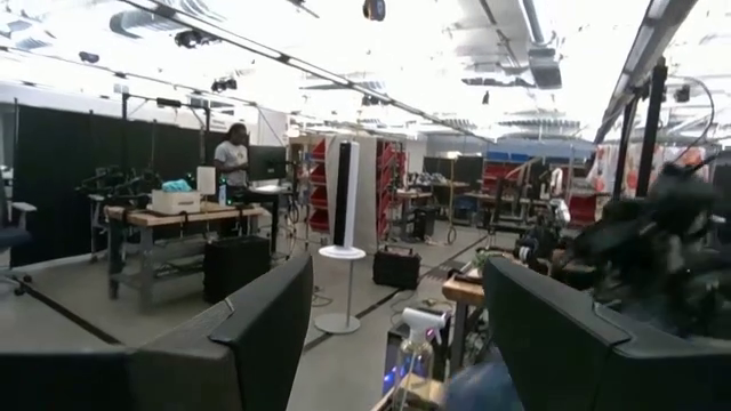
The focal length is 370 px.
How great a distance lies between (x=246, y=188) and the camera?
405.1cm

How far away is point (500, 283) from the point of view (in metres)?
0.092

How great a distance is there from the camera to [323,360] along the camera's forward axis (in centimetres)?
259.8

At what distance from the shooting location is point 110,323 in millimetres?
2851

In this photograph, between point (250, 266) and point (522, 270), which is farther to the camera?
point (250, 266)

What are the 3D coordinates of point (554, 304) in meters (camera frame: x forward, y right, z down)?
(0.073, 0.037, 0.019)

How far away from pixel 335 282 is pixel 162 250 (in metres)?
1.781

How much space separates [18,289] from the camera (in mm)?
3251

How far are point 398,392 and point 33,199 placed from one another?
4.200 metres

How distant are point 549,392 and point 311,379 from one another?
2547 mm

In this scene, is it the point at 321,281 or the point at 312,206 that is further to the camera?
the point at 312,206

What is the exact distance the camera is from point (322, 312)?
3389 millimetres

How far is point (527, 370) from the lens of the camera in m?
0.082

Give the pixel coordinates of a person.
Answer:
(233, 154)

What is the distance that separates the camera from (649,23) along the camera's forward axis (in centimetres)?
225.8

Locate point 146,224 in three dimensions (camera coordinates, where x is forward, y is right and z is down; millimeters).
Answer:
(2942, -1772, 128)

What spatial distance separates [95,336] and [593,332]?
11.004 ft

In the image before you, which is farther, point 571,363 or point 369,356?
point 369,356
